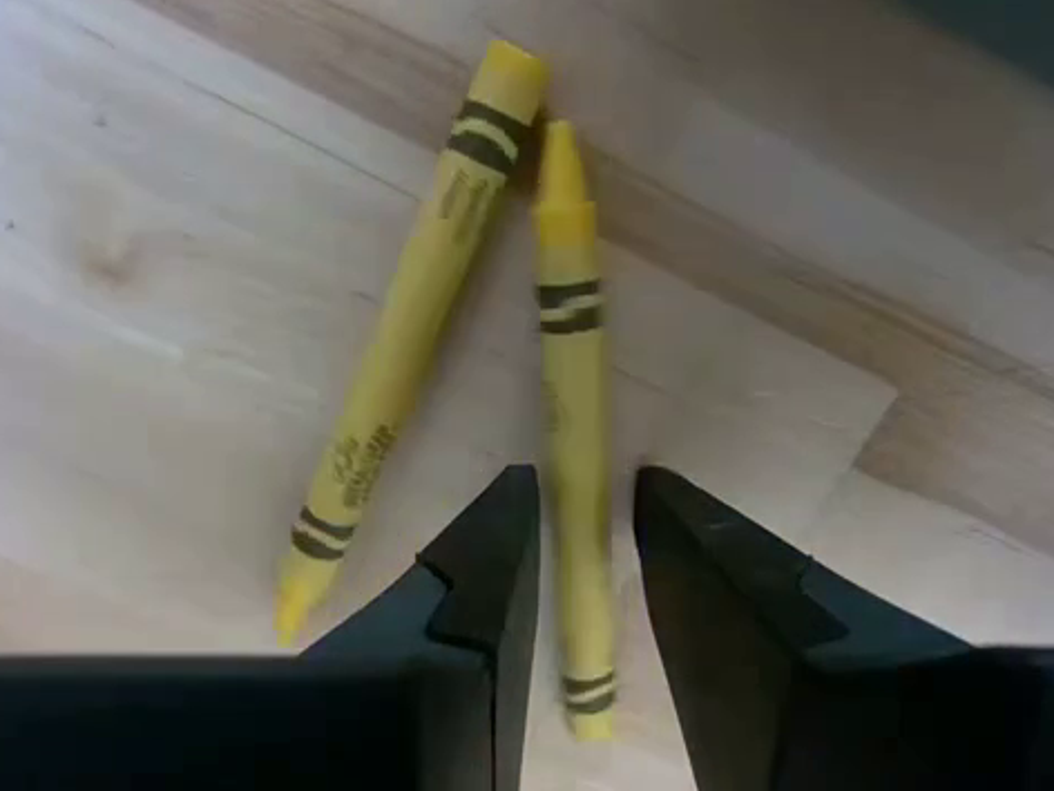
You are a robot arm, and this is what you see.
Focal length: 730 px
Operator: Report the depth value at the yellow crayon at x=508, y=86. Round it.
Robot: 9 cm
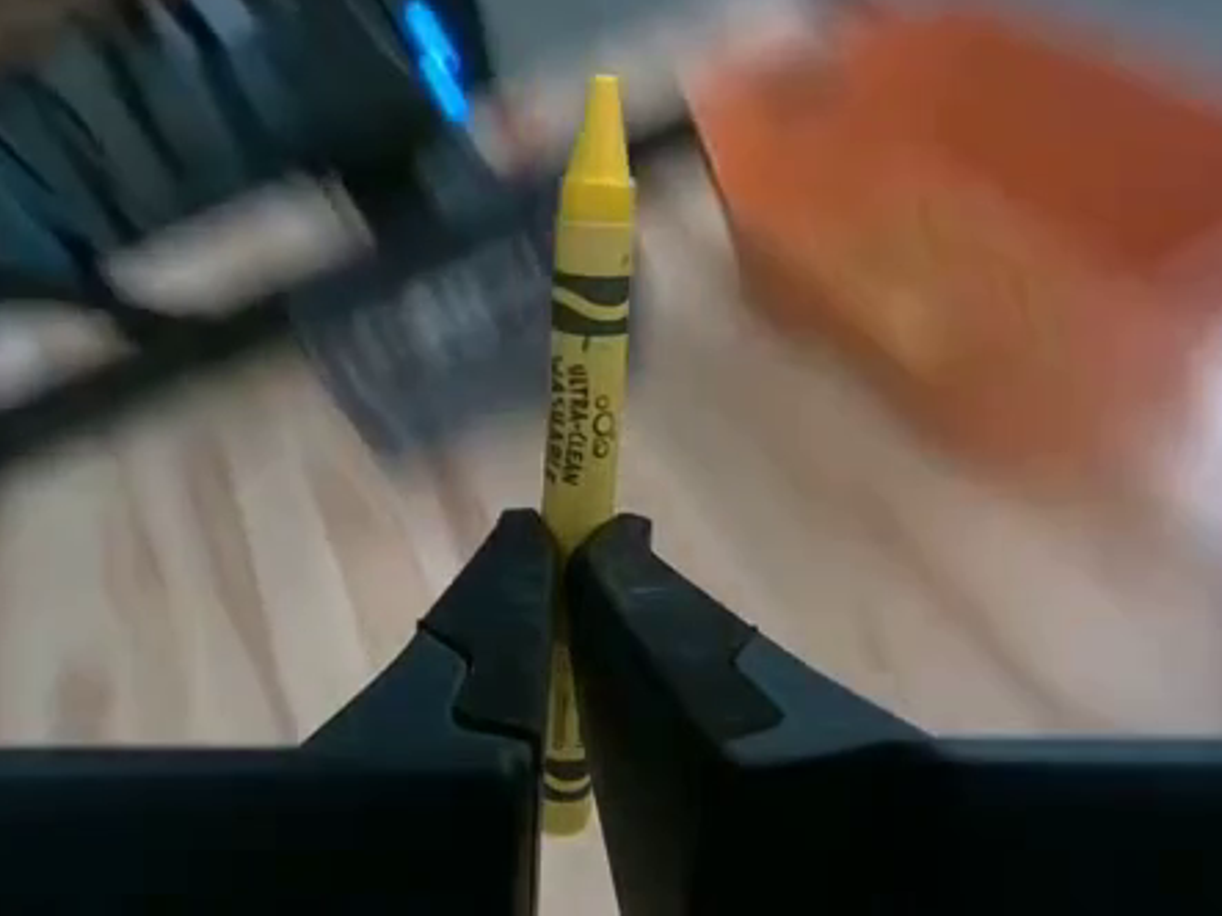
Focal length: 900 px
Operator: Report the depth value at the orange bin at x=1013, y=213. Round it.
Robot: 54 cm
